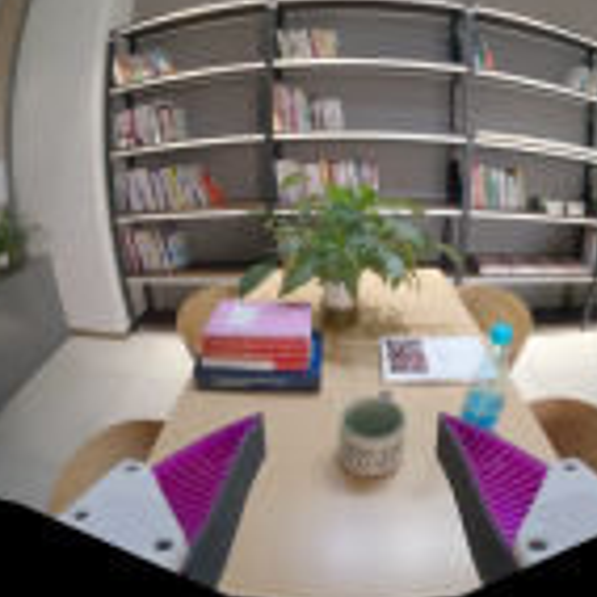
Find the depth of the point at [136, 216]. (in cm) Just the number.
210
Checking: how far is the point at [527, 124] from my camera right now, in cm? Just the number.
182
In this photo, does the point at [367, 418] lie less than 40 cm from the point the shot was taken from? Yes or no?
No.
Check which of the point at [363, 498] and the point at [557, 136] is farther from the camera.
point at [557, 136]
How far do you reckon the point at [557, 136] is from the point at [527, 124], in cm? Just the number.
25
Determine the distance from the point at [498, 182] to the point at [519, 157]. (in cm) Just the number.
33
